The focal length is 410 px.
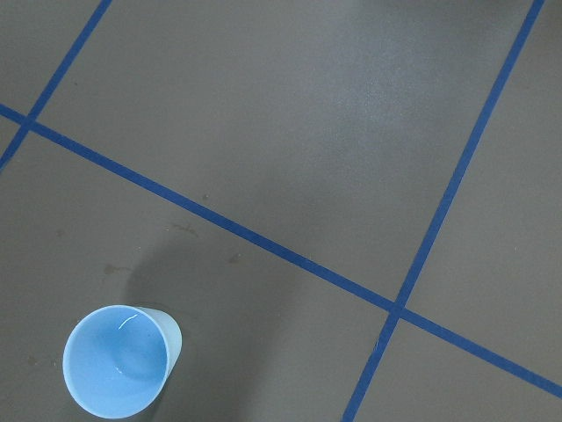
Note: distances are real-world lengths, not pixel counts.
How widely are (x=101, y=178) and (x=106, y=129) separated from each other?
49 millimetres

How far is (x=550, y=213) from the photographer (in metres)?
0.386

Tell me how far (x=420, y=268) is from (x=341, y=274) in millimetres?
74

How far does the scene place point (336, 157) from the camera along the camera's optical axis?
0.393m

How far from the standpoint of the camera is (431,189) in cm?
38.8

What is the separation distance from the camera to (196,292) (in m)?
0.374

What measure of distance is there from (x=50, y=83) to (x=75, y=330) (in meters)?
0.256

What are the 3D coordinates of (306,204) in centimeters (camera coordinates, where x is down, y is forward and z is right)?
(-0.5, 38.6, 2.4)

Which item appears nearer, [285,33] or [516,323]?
[516,323]

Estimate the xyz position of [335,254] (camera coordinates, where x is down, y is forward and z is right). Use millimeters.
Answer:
(42, 379, 50)

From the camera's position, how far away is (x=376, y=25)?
41.3 centimetres

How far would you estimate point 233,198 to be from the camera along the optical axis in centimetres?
38.7

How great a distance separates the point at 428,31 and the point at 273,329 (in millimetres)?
333

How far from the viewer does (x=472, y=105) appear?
401mm

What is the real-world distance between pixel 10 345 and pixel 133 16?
338 mm

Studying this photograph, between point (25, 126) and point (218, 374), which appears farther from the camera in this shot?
point (25, 126)

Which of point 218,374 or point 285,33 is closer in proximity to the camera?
point 218,374

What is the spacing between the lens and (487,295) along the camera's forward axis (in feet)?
1.228

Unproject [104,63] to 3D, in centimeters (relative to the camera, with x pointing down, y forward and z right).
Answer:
(-14.6, 40.6, -17.7)

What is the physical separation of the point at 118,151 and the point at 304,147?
7.08 inches

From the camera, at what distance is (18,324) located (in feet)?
1.210
